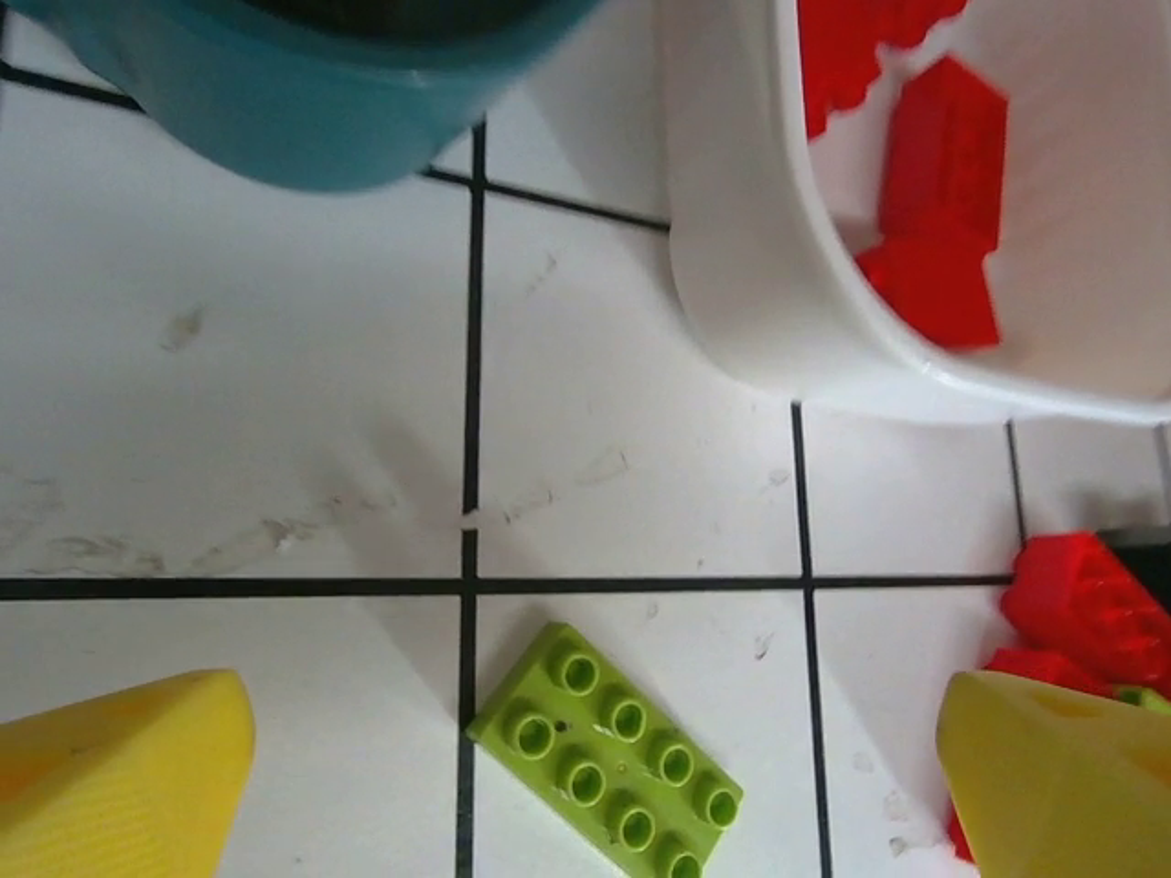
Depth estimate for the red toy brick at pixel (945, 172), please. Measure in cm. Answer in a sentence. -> It's 22.8 cm away.
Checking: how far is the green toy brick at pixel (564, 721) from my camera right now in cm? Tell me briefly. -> Maybe 15.7 cm.
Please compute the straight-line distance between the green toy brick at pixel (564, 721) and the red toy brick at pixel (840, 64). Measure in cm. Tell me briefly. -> Close to 18.9 cm.
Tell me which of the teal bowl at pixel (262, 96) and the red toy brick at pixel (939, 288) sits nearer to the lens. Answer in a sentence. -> I'd say the teal bowl.
